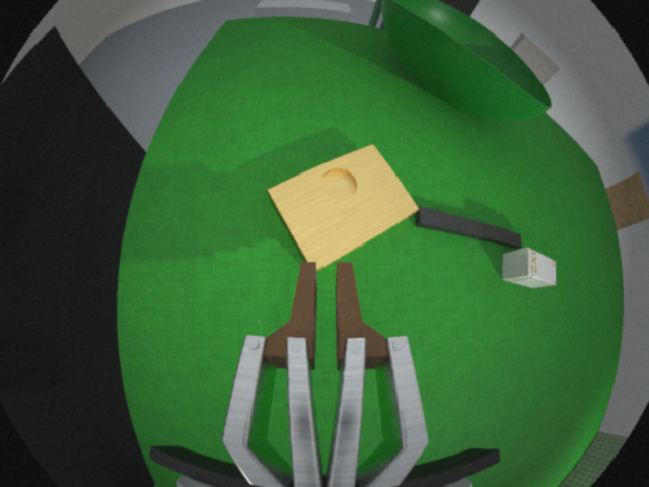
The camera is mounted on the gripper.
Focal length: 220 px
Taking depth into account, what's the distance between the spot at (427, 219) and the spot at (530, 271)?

0.099 meters

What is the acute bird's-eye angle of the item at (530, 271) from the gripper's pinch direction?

12°

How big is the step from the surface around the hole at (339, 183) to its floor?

0.004 meters

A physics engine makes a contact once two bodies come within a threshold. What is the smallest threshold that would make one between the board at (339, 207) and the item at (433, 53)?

0.097 meters

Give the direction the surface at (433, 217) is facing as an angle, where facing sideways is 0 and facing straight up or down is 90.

90°

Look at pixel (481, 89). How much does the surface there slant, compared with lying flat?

72°

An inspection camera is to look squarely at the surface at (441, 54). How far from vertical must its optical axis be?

77°

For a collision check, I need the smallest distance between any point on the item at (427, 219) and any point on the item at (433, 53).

0.105 meters

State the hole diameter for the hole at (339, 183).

0.021 meters

